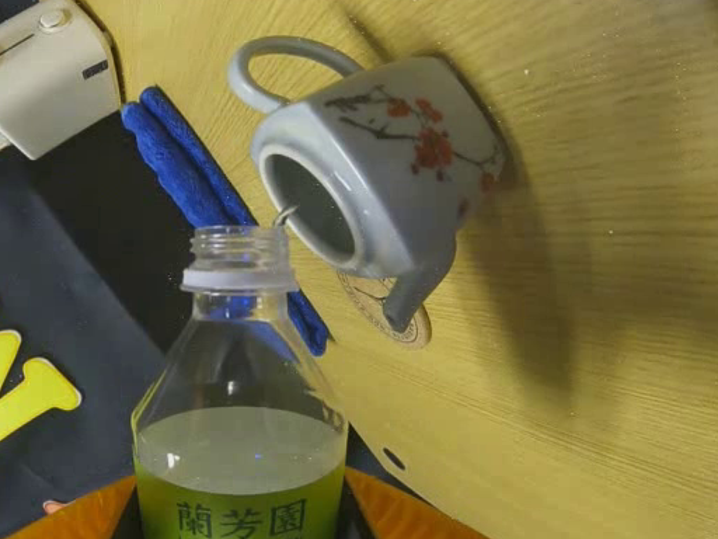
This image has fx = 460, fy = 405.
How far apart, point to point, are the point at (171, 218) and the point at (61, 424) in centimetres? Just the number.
40.1
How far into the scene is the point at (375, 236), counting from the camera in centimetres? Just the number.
11.8
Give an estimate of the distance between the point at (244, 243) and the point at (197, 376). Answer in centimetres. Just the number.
3.7
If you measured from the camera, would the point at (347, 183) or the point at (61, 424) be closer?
point at (347, 183)
